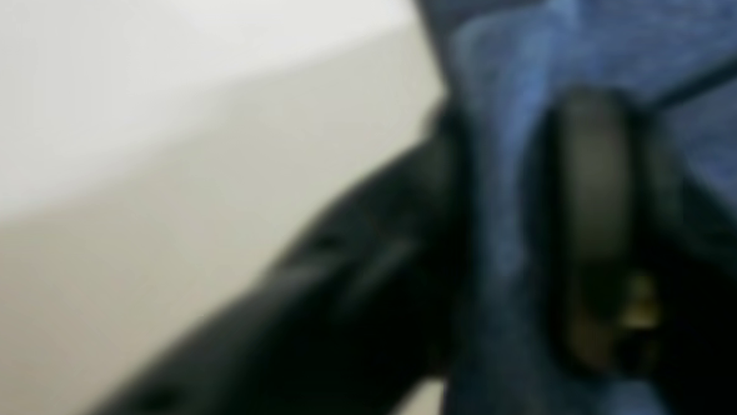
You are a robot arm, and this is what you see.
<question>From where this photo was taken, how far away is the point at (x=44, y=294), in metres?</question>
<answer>0.218</answer>
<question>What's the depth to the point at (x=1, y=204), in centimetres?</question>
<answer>21.1</answer>
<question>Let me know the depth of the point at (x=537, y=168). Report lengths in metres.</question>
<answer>0.095</answer>
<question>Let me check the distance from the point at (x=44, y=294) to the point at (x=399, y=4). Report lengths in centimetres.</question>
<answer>13.3</answer>
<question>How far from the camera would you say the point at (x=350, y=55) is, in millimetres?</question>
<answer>163</answer>
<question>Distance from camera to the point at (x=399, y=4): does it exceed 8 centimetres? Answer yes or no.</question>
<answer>Yes</answer>
